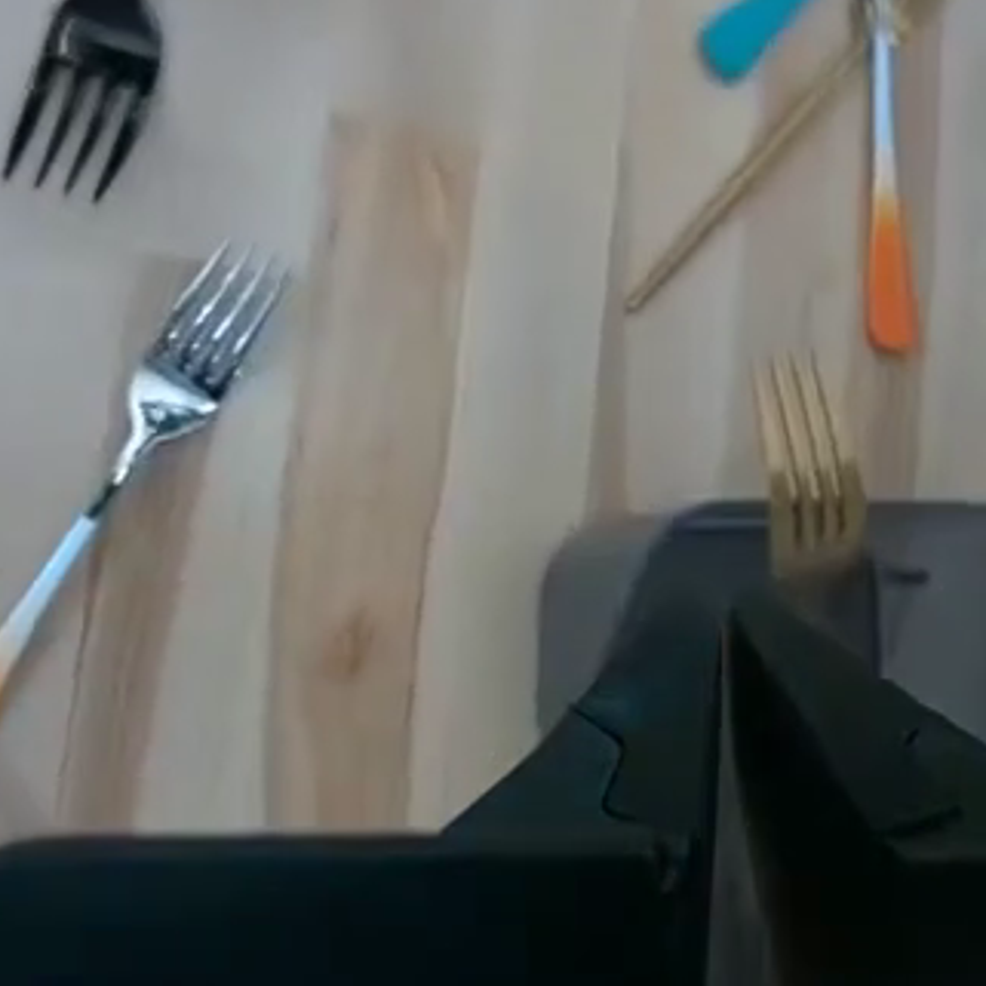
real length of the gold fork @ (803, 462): 5.3 centimetres.
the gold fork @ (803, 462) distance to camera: 23.5 centimetres.
